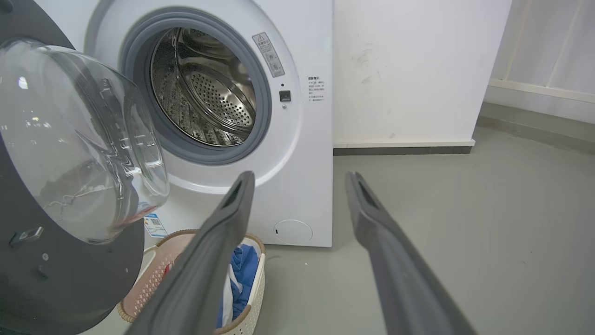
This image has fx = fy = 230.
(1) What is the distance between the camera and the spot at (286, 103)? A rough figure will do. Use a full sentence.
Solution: The picture puts the spot at (286, 103) at a depth of 19 in.
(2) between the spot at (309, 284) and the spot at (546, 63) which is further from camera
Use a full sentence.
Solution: Comparing the spot at (309, 284) with the spot at (546, 63), the object at greater depth is the spot at (546, 63).
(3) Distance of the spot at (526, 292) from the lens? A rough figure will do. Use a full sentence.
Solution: The range from the camera to the spot at (526, 292) is 22 in.
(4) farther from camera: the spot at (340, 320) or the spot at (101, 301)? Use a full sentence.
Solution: Between the spot at (340, 320) and the spot at (101, 301), the more distant from the lens is the spot at (340, 320).
